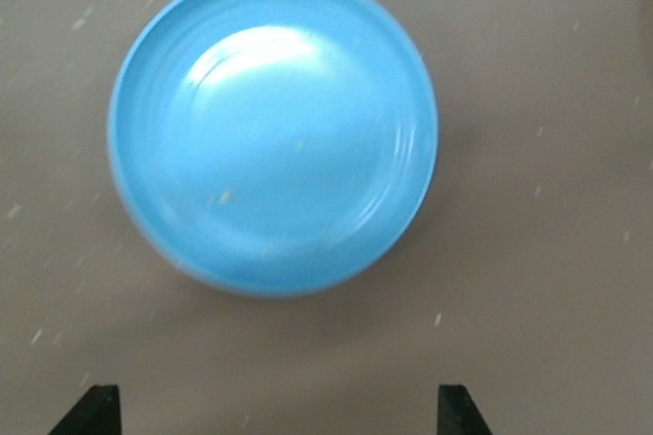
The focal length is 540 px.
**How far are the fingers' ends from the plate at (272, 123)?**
Approx. 8.2 inches

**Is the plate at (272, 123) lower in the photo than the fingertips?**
No

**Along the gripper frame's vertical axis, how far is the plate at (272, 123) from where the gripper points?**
Up 3.5 inches

